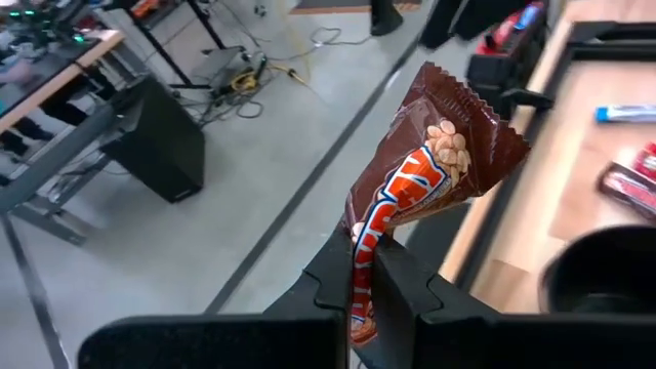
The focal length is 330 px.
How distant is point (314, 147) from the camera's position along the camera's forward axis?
6.583ft

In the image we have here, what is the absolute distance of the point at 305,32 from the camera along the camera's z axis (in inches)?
117.21

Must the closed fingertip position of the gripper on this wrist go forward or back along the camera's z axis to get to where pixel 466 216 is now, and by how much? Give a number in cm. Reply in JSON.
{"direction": "forward", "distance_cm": 35.1}

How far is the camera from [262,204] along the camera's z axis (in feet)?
6.17

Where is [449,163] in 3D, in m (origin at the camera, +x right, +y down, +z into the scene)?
(0.035, -0.007, 0.098)

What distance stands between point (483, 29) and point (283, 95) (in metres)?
2.46

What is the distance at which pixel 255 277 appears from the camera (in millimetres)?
1594

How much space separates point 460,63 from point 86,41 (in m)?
2.30

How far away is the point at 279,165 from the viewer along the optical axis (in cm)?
203.2

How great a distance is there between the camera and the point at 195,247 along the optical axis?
1.88m

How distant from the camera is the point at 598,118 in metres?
0.47

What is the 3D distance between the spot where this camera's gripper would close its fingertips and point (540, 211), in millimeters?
410

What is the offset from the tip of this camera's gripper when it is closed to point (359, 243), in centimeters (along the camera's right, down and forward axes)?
(-0.2, -0.3, -1.6)

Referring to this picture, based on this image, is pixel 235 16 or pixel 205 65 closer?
pixel 205 65

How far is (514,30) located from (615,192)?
0.905 feet

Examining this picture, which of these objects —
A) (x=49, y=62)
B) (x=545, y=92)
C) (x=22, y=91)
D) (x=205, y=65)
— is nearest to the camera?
(x=545, y=92)

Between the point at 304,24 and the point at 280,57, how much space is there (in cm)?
49.2

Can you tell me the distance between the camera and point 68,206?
107.29 inches

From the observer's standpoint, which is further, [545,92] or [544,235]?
[545,92]

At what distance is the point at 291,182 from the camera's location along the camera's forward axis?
1.90m

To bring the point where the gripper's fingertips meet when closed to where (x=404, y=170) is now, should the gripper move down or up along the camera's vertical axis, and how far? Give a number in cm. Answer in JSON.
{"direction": "up", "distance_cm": 2.4}

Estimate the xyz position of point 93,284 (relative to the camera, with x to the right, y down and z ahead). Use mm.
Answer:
(-1462, 597, 2025)

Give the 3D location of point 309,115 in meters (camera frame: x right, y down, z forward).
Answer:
(-0.147, -0.484, 2.224)

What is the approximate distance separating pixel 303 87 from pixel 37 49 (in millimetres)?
1718

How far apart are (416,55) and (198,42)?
255.8 cm

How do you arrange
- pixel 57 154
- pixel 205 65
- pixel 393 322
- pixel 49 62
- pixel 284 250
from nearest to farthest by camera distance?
1. pixel 393 322
2. pixel 284 250
3. pixel 49 62
4. pixel 57 154
5. pixel 205 65

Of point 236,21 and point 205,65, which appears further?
point 236,21
